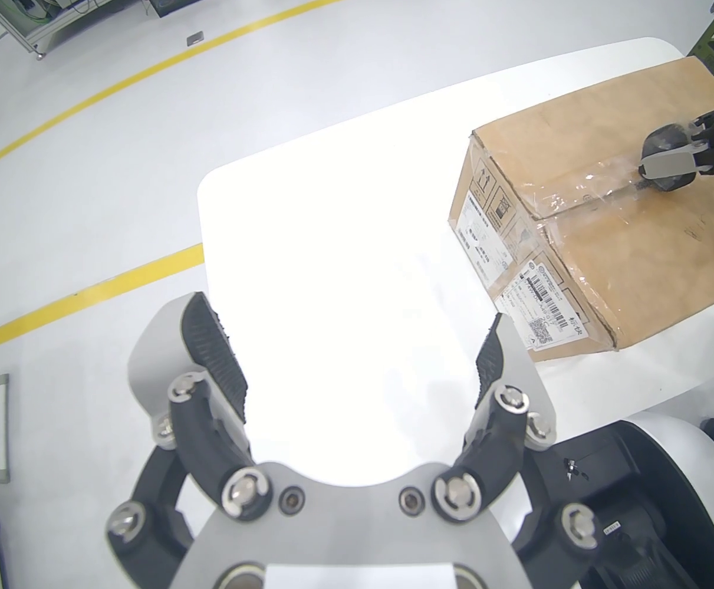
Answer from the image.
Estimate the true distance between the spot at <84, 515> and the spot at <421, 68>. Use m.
2.47
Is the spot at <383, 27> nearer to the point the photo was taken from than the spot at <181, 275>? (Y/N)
N.
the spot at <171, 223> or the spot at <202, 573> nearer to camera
spot at <202, 573>
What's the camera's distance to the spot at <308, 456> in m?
0.36
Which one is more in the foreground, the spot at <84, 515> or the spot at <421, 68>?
spot at <84, 515>
